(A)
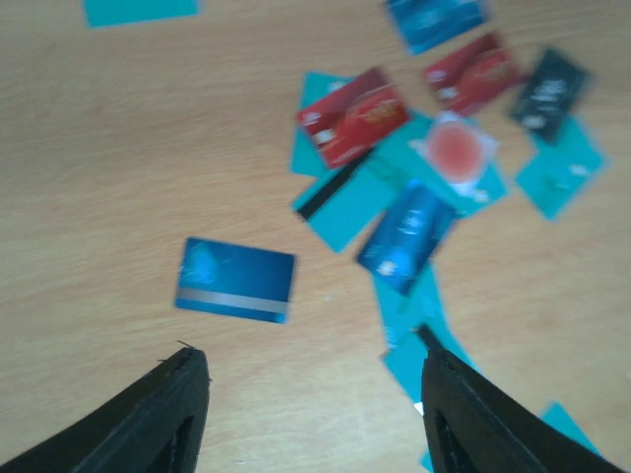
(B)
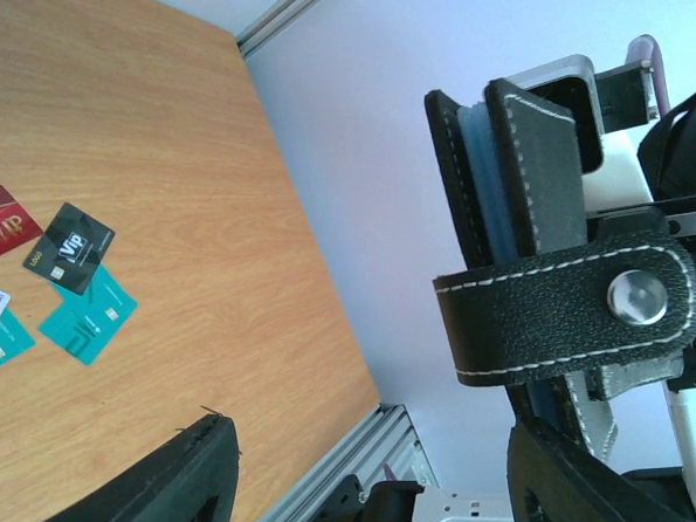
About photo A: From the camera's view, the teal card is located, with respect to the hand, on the right.
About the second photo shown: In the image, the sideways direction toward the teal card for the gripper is left.
